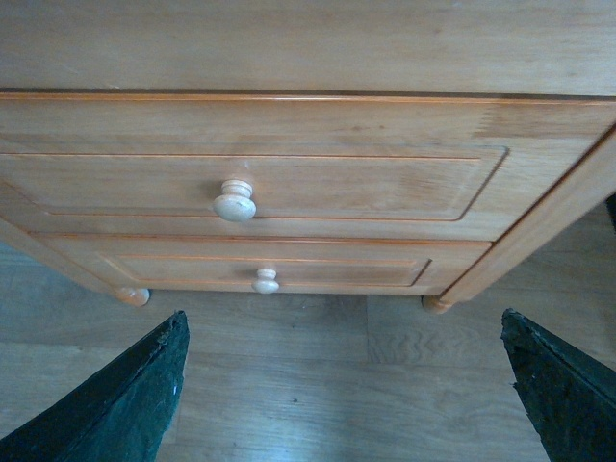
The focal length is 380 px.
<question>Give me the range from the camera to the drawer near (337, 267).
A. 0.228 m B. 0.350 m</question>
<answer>B</answer>
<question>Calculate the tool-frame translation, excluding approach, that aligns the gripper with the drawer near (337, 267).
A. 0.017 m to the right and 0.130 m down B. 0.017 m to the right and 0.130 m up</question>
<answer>A</answer>
